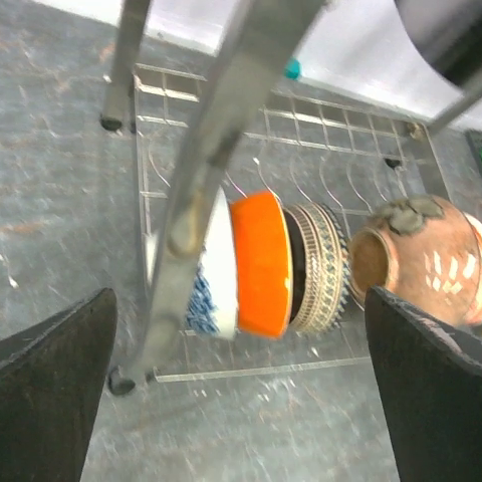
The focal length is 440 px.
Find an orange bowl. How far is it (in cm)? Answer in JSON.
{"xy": [263, 248], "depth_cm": 29.3}
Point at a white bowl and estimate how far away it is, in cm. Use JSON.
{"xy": [212, 303], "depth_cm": 28.4}
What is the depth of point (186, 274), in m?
0.207
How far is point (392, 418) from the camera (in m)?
0.121
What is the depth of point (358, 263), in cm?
40.0
